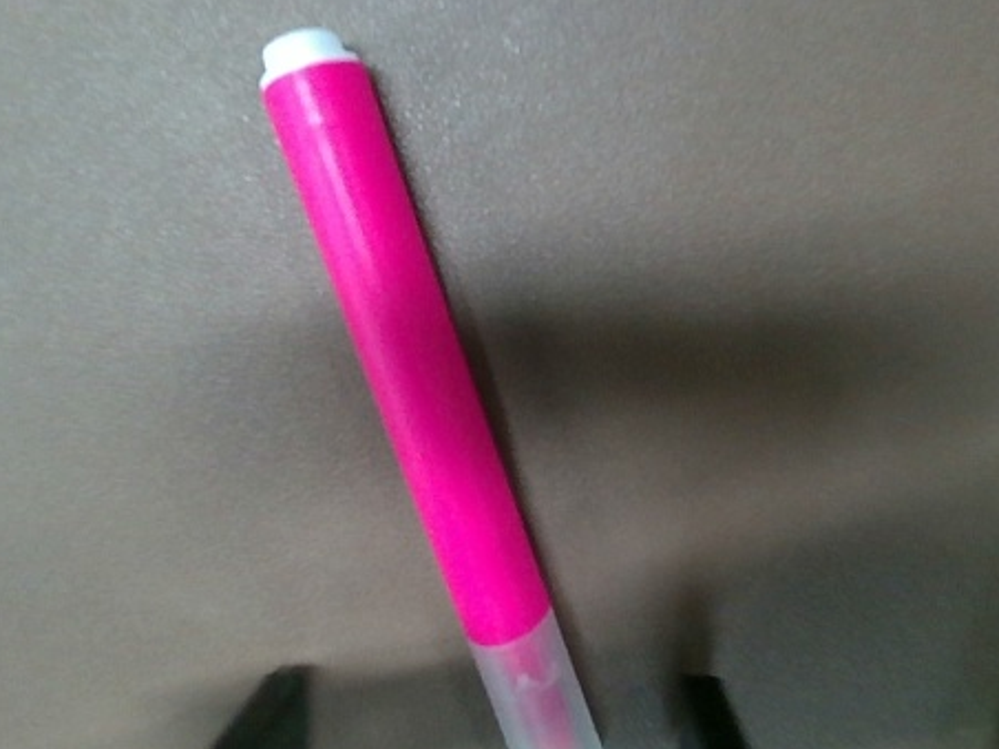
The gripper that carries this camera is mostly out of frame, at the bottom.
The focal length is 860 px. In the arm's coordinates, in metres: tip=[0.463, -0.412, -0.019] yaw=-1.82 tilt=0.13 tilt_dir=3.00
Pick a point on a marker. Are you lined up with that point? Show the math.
Marker: pixel (321, 102)
Spot straight below the gripper: (492, 713)
Offset right in the image: about -0.019 m
Offset up in the image: about 0.110 m
Image right, in the arm's axes = (cos(yaw), sin(yaw)) = (cos(-1.82), sin(-1.82)) = (-0.247, -0.969)
Image up, in the arm's axes = (-sin(yaw), cos(yaw)) = (0.969, -0.247)
Move = offset right * image right + offset up * image up = -0.019 * (-0.247, -0.969) + 0.110 * (0.969, -0.247) = (0.111, -0.009) m
Target = tip + move = (0.463, -0.412) + (0.111, -0.009) = (0.574, -0.421) m
Distance to move = sqrt(0.111^2 + (-0.009)^2) = 0.111 m
Lined up (within 0.02 m)? 0.111 >= 0.02, so no
